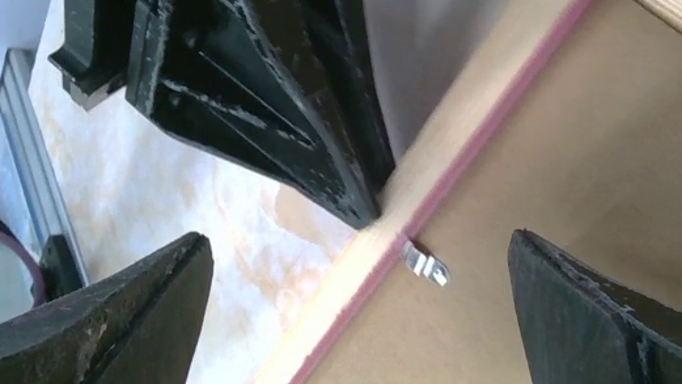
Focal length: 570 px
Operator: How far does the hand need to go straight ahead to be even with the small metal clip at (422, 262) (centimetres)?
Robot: 1.6 centimeters
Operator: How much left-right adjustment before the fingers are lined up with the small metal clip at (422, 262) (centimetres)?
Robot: right: 2.0 centimeters
